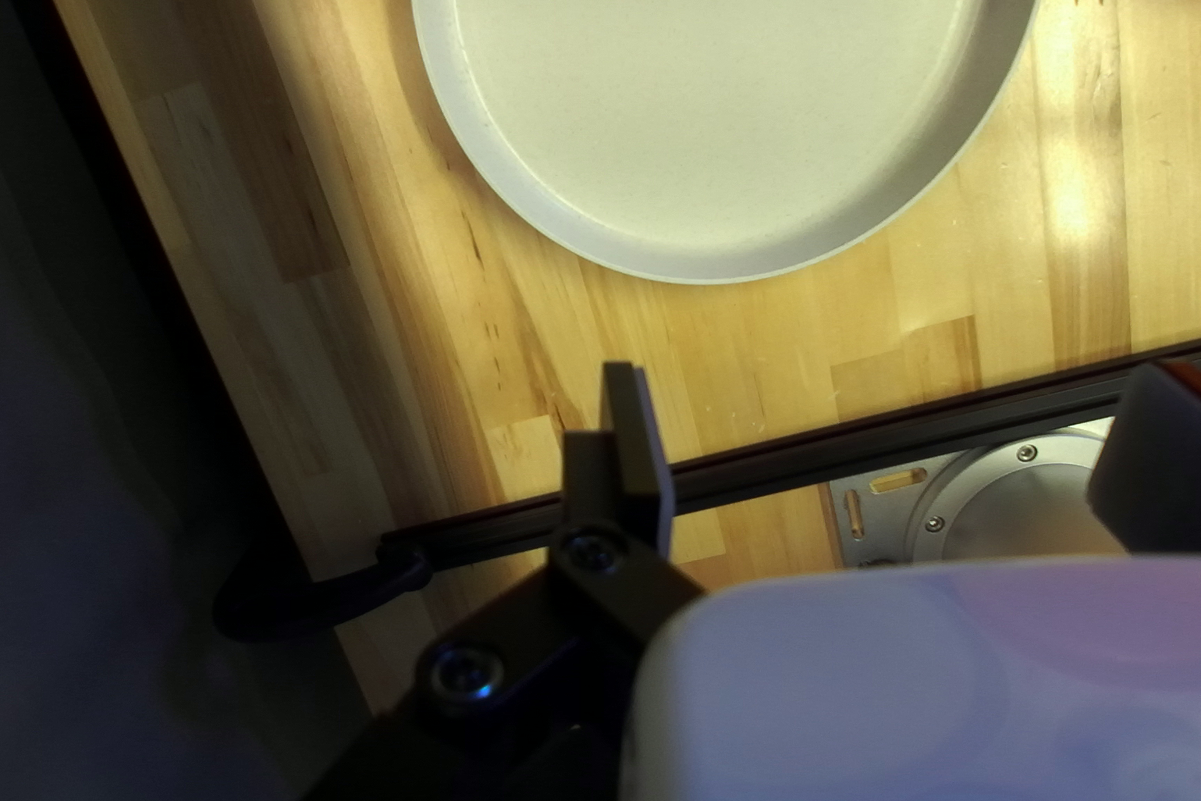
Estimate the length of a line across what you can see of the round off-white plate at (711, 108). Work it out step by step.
Actual size ≈ 22.4 cm
Edge pixels: (448, 120), (982, 120)
Apparent size = 982 - 448 = 534 px
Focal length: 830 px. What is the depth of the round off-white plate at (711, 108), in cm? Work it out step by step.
Depth = focal length * actual size / apparent size = 830 * 22.4 / 534 = 34.8 cm
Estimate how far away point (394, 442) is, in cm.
42.8
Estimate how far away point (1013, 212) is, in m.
0.38
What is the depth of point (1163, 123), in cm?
36.0
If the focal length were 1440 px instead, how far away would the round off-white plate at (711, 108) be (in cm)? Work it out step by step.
Depth = focal length * actual size / apparent size = 1440 * 22.4 / 534 = 60.4 cm
